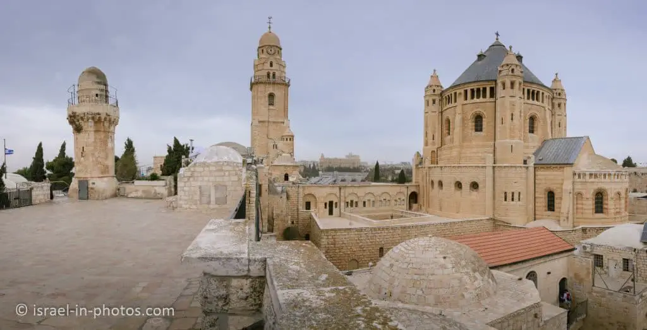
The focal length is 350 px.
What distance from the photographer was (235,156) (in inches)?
527

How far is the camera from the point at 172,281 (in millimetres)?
4641

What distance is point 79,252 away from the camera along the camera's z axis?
5.89 metres

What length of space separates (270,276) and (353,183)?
30.1 metres

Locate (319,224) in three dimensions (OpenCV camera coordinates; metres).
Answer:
(-0.26, 3.75, 22.08)

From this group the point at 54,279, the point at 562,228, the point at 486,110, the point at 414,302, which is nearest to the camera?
the point at 54,279

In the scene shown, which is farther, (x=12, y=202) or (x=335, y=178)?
(x=335, y=178)

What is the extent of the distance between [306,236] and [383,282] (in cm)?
1771

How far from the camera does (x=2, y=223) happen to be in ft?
29.4

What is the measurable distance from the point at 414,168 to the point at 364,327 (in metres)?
32.8

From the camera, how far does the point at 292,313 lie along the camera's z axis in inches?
76.0

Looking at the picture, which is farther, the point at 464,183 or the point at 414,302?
the point at 464,183

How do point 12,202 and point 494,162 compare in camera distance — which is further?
point 494,162

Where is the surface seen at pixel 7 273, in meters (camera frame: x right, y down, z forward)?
(-4.24, 1.46, 4.68)

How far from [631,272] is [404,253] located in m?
13.9

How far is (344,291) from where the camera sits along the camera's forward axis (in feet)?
7.52

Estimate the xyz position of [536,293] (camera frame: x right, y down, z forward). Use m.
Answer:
(5.93, 3.58, 9.74)

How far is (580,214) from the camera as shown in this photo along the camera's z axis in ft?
74.9

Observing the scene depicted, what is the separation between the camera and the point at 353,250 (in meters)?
19.5

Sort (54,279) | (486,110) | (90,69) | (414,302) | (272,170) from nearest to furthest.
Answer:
(54,279), (414,302), (90,69), (486,110), (272,170)

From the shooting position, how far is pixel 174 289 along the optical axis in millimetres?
4348

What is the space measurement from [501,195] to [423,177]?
24.9 feet

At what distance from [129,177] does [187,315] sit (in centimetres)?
3846
